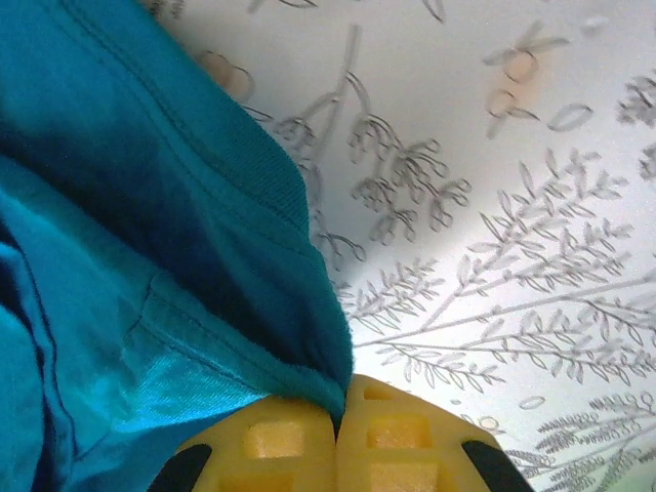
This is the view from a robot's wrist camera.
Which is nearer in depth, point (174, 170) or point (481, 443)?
Point (481, 443)
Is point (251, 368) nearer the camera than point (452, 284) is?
Yes
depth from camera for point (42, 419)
5.5 inches
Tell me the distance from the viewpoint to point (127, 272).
4.3 inches
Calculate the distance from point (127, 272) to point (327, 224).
2.3 inches
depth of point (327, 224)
4.8 inches
